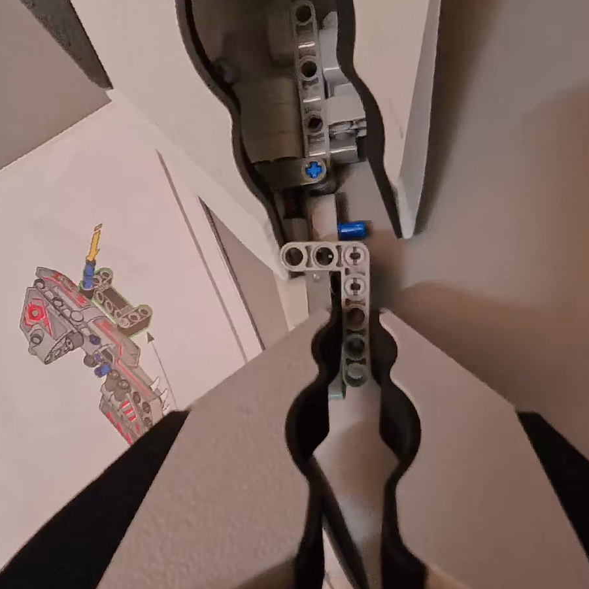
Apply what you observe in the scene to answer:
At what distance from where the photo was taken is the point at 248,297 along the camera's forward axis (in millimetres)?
183

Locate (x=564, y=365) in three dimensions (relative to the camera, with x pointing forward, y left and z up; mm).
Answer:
(148, -82, -21)

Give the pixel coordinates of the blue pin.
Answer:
(353,229)

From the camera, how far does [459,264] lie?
0.16 meters

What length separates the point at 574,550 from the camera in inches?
2.49

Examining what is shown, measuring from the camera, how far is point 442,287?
0.531 feet

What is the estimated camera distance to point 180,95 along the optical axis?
0.13 metres

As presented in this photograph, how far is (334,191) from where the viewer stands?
0.17m

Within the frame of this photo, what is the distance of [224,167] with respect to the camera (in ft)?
0.44

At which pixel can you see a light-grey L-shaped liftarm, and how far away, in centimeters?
(346, 286), 14.2 centimeters

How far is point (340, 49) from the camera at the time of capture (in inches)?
5.25
